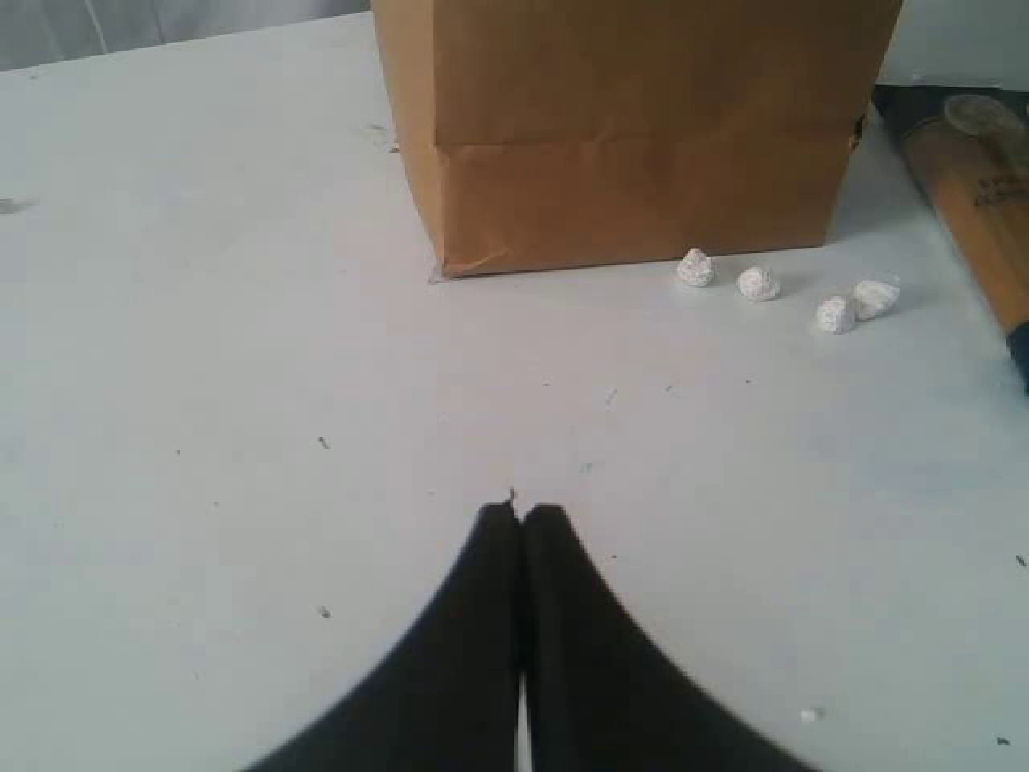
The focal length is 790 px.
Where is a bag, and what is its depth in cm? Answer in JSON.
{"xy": [576, 132], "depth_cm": 35.8}
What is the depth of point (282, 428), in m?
0.33
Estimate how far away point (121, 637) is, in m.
0.26
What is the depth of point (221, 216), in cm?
45.8
